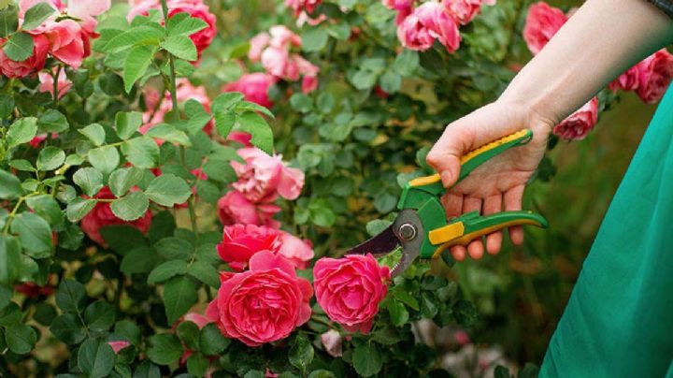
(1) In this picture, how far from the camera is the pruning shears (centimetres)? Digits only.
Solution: 106.6
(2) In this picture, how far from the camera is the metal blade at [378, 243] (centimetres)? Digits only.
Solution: 109.5
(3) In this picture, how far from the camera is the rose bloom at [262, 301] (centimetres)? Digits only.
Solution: 107.4
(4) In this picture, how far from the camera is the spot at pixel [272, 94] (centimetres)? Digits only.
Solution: 139.2
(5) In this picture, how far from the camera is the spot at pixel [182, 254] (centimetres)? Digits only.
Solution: 114.5
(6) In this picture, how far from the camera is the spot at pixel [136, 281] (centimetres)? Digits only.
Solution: 128.3
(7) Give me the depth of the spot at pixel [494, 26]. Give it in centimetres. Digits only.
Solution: 142.2
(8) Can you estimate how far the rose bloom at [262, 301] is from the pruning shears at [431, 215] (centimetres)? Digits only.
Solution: 16.7
